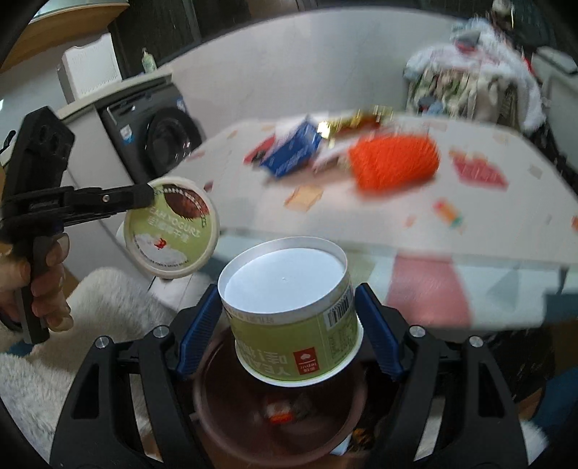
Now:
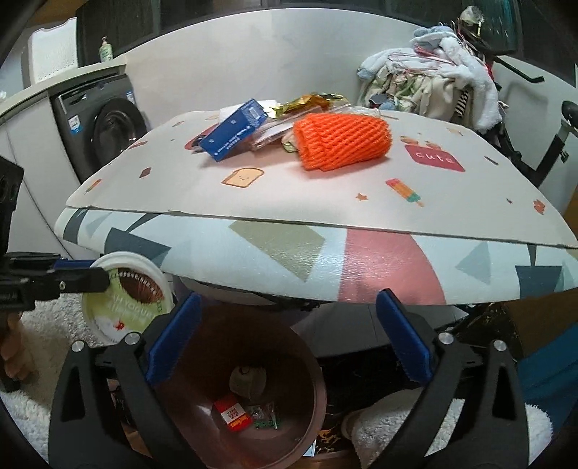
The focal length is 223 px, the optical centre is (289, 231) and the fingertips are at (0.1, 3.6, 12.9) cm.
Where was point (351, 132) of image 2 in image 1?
[401, 156]
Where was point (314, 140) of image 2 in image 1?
[366, 166]
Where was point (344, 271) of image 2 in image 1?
[389, 295]
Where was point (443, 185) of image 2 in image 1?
[486, 205]
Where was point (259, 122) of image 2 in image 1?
[315, 145]
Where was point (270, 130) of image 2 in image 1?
[325, 154]
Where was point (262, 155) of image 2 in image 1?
[319, 174]
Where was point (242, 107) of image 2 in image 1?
[297, 133]
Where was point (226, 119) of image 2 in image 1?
[284, 144]
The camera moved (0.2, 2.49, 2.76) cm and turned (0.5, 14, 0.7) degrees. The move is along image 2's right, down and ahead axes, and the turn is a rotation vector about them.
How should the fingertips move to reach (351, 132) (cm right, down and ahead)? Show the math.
Same point in image 1: (401, 156)
Lens distortion: significant, but it mostly cancels in the depth
With the camera's turn undone = (401, 156) rotated by (-0.5, -14, -0.7) degrees = (338, 163)
Shift in y = 163 - 132 = 31 px
Pixels from centre = 163 - 231 = -68 px
Depth = (focal length * move down - pixels from centre * move ahead) / shift = (223 * 2.49 - (-68) * 2.76) / 31 = (555.27 - (-187.68)) / 31 = 742.95 / 31 = 24.0 cm
Right of the camera: about 7.5 cm
Down from the camera: about -11.7 cm
From the fingertips = (right, down, depth) - fingertips = (7.5, -11.7, 24.0) - (0.1, 3.6, 12.9) = (7.4, -15.3, 11.1) cm
Would the fingertips close on that exact spot? no
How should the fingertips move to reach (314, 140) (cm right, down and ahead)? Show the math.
Same point in image 1: (366, 166)
Lens distortion: small
With the camera's turn undone = (366, 166) rotated by (-0.5, -14, -0.7) degrees = (308, 171)
Shift in y = 171 - 140 = 31 px
Pixels from centre = 171 - 231 = -60 px
Depth = (focal length * move down - pixels from centre * move ahead) / shift = (223 * 2.49 - (-60) * 2.76) / 31 = (555.27 - (-165.6)) / 31 = 720.87 / 31 = 23.3 cm
Right of the camera: about 2.8 cm
Down from the camera: about -10.1 cm
From the fingertips = (right, down, depth) - fingertips = (2.8, -10.1, 23.3) - (0.1, 3.6, 12.9) = (2.7, -13.7, 10.4) cm
Would the fingertips close on that exact spot? no
